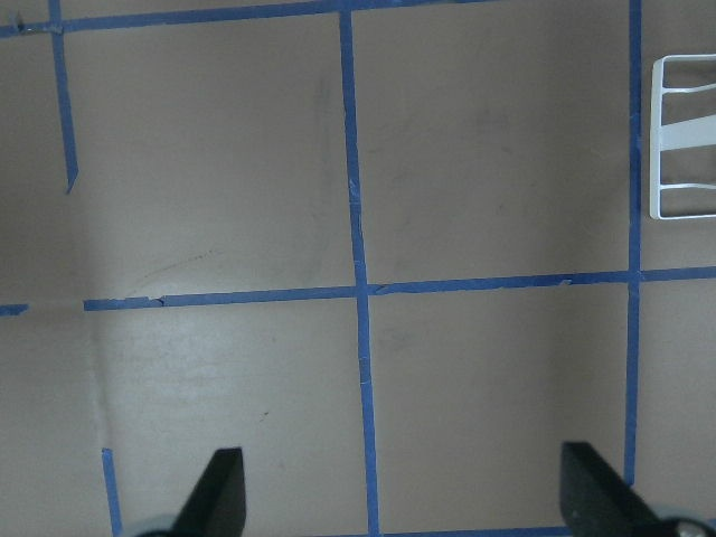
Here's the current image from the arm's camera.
Q1. Compute the depth of the spot at pixel (162,196) in camera coordinates. Use m.
A1. 0.452m.

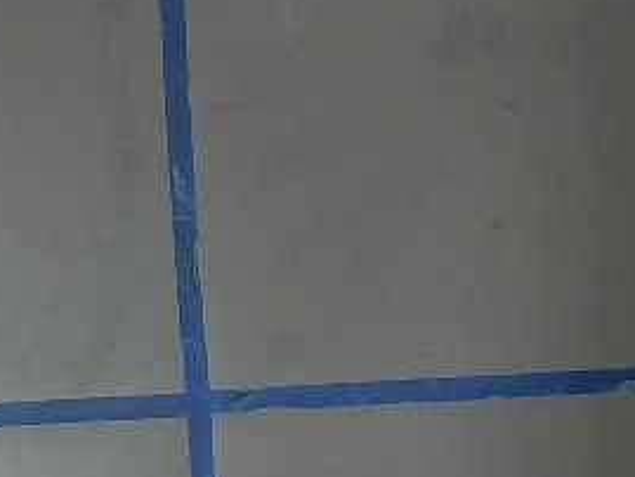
Q2. Compute the depth of the spot at pixel (76,72) in camera coordinates. Use m.
A2. 0.442m.

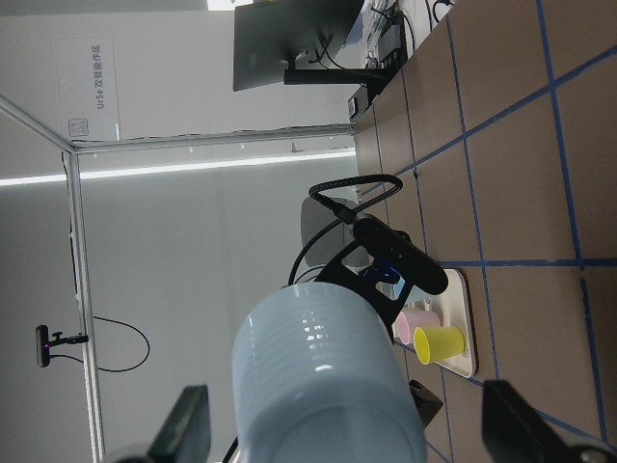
Q3. Compute the depth of the spot at pixel (198,149) in camera coordinates. Use m.
A3. 1.542m.

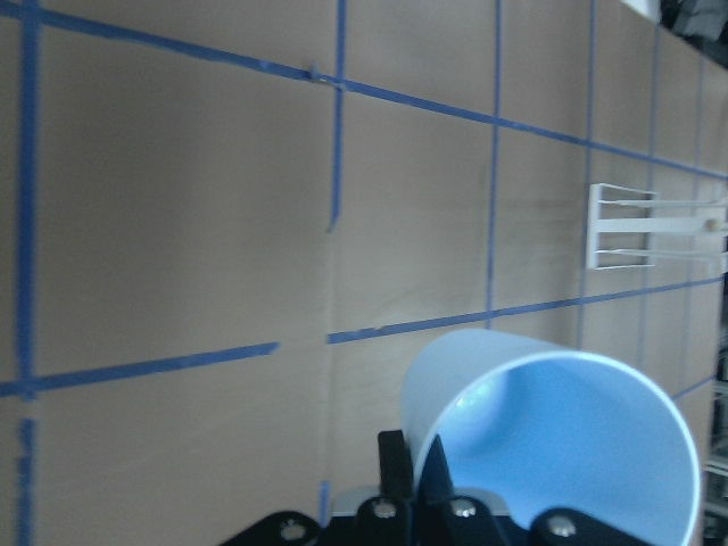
Q4. Compute the depth of the spot at pixel (54,344) in camera coordinates. Use m.
A4. 0.345m.

